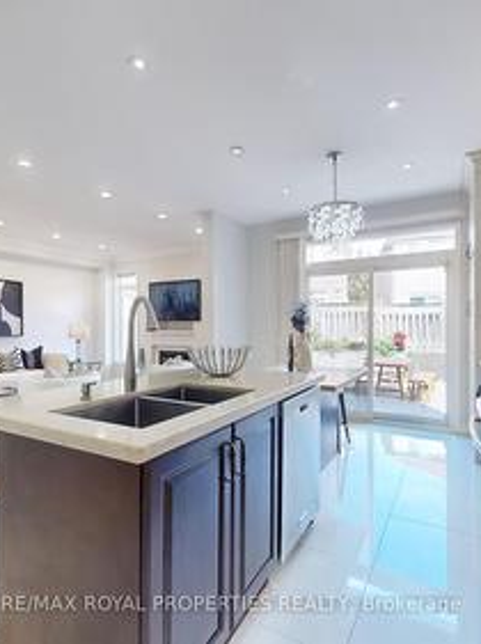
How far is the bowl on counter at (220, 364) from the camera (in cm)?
223.0
